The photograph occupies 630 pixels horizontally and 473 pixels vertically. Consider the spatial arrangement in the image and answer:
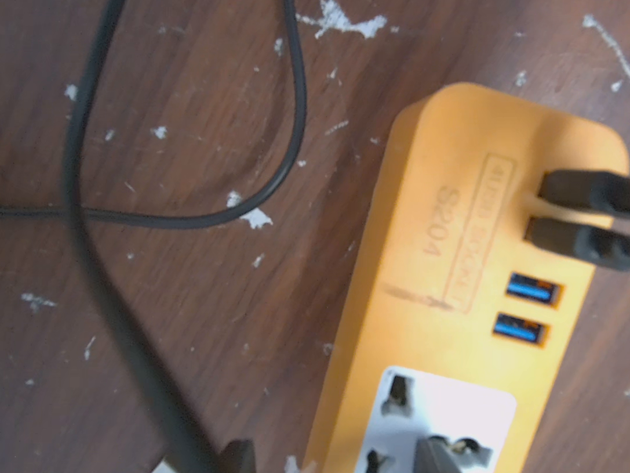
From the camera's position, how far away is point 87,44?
116 mm

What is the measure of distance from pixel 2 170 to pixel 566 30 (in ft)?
0.581

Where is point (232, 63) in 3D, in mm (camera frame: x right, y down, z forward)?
(-25, -49, 116)

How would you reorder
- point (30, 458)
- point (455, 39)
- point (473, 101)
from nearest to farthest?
point (473, 101), point (455, 39), point (30, 458)

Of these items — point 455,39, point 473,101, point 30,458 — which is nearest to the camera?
point 473,101

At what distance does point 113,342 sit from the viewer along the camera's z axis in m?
0.119

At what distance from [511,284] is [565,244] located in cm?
1.7

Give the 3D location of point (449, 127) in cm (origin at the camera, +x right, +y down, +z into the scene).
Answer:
(3.0, -2.3, 8.4)

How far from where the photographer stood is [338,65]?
0.115 m

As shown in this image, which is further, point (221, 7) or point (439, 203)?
point (221, 7)

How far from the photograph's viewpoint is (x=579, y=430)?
0.131 meters

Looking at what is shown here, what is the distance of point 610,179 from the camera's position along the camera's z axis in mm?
70

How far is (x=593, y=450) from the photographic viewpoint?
0.434 ft

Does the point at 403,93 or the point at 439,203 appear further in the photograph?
the point at 403,93

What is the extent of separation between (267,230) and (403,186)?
0.051m

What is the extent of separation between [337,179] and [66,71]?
8.7cm

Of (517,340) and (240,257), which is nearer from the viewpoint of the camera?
(517,340)

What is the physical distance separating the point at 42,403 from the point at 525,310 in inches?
5.77

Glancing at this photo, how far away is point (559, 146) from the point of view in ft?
0.274

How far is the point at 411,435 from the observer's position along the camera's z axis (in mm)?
95

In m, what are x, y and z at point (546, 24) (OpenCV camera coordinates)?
(0.071, -0.061, 0.113)

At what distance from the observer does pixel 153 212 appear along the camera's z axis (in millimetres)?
123

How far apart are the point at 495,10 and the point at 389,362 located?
0.331ft
